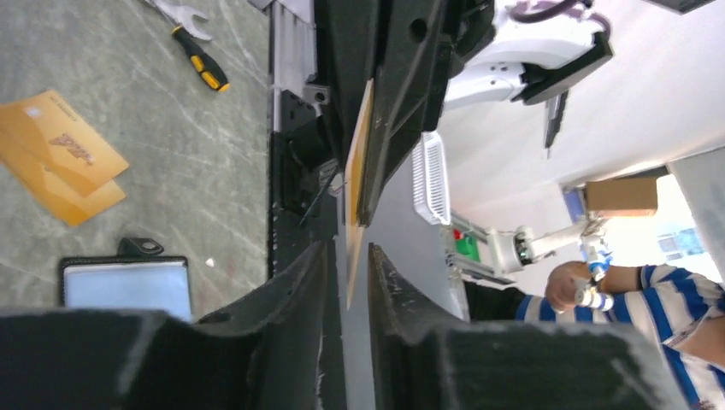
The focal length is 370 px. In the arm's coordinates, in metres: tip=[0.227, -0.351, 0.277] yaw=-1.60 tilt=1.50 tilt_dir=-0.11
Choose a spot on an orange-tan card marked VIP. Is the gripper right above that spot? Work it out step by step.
Orange-tan card marked VIP: pixel (41, 123)
Where the gripper would land: (112, 343)
Offset right in the image ≈ -0.112 m
Offset up in the image ≈ 0.155 m
Image right, in the arm's axes = (cos(yaw), sin(yaw)) = (cos(-1.60), sin(-1.60)) = (-0.029, -1.000)
Image up, in the arm's axes = (-sin(yaw), cos(yaw)) = (1.000, -0.029)
Move = offset right * image right + offset up * image up = -0.112 * (-0.029, -1.000) + 0.155 * (1.000, -0.029) = (0.158, 0.108) m
New position = tip + move = (0.227, -0.351) + (0.158, 0.108) = (0.385, -0.243) m
Length of the move = sqrt(0.158^2 + 0.108^2) = 0.191 m
Lined up (within 0.02 m)? 0.191 >= 0.02, so no
